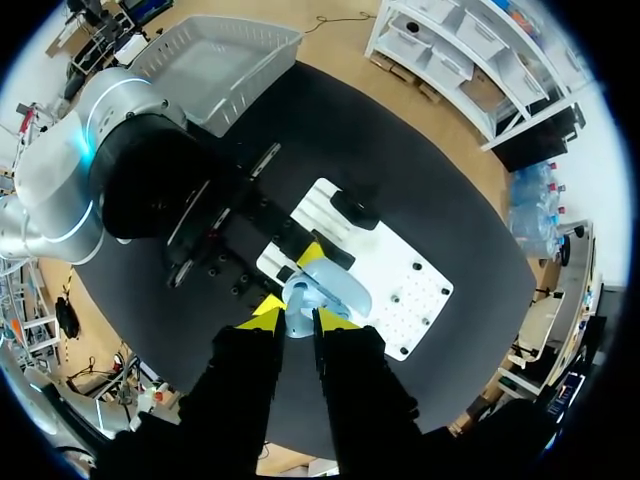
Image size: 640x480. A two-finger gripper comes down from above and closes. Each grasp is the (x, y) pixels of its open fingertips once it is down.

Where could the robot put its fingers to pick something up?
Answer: [[340, 227], [360, 199]]

